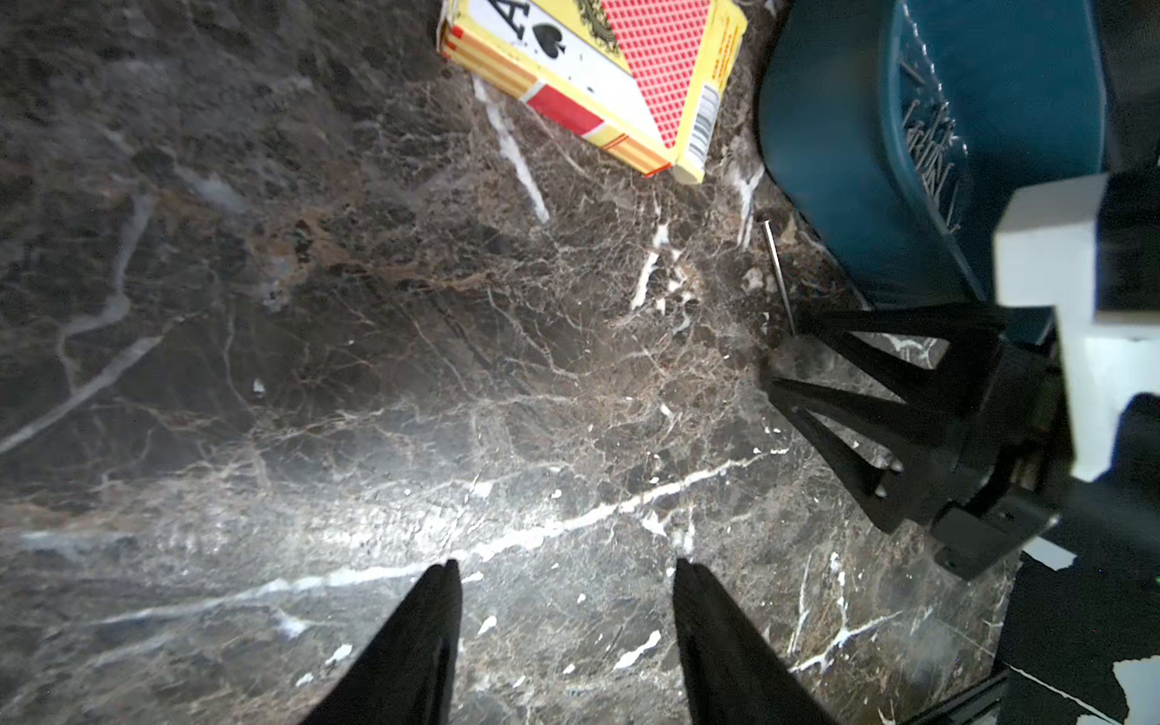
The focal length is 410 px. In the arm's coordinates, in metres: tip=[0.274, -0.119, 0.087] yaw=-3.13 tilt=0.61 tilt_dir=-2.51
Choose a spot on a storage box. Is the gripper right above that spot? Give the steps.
Storage box: at (834, 157)
Going straight down, the gripper lands at: (478, 469)
Gap right in the picture ≈ 0.150 m
Gap up in the picture ≈ 0.118 m
Picture right, in the arm's axes = (cos(yaw), sin(yaw)) = (cos(-3.13), sin(-3.13)) = (-1.000, -0.012)
Picture up, in the arm's axes = (-sin(yaw), cos(yaw)) = (0.012, -1.000)
Move = gap right * picture right + gap up * picture up = 0.150 * (-1.000, -0.012) + 0.118 * (0.012, -1.000) = (-0.149, -0.120) m
New position = tip + move = (0.274, -0.119) + (-0.149, -0.120) = (0.125, -0.239) m
Length of the move = sqrt((-0.149)^2 + (-0.120)^2) = 0.191 m
Lined up (within 0.02 m)? 0.191 >= 0.02, so no
